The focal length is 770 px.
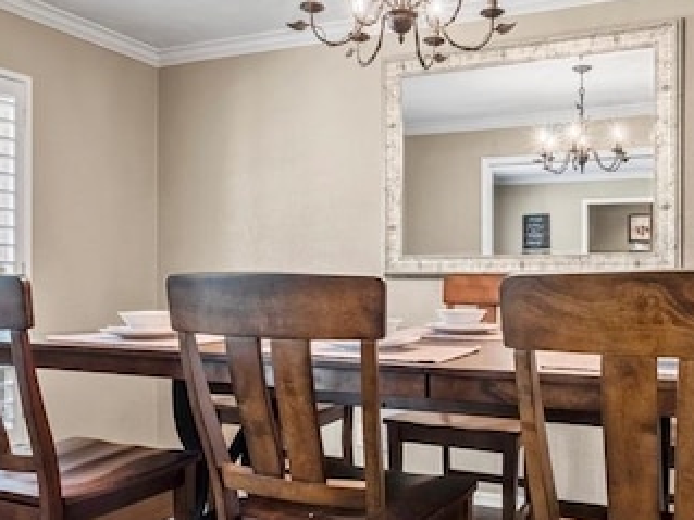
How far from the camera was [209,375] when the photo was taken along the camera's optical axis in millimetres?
1836

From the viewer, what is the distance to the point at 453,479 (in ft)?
5.88

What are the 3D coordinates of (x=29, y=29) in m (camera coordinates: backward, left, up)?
(-3.71, 1.48, 1.08)

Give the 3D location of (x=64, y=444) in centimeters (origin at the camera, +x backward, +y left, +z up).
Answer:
(-218, 79, -52)

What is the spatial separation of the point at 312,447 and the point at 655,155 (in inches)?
92.6

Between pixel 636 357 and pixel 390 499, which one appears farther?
pixel 390 499

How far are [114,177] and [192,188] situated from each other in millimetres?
421

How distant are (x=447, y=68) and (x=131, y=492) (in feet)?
8.21

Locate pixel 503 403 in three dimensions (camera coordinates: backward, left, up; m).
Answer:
(-1.58, -0.32, -0.30)

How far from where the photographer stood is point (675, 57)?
317 centimetres

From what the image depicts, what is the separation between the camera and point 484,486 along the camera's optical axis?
3.54 meters

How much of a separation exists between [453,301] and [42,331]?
198cm

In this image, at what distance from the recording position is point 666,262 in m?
3.19

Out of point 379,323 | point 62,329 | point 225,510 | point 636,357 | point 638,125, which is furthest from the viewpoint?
point 62,329

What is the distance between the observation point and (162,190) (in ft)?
14.6

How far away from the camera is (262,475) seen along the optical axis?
1.55 m

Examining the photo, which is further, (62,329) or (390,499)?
(62,329)

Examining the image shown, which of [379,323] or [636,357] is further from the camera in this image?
[379,323]

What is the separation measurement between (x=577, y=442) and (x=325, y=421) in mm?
1426

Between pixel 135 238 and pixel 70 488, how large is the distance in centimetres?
266

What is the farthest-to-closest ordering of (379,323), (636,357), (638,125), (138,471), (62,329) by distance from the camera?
(62,329)
(638,125)
(138,471)
(379,323)
(636,357)

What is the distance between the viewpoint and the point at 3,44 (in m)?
3.57

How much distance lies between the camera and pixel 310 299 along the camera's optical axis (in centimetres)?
137
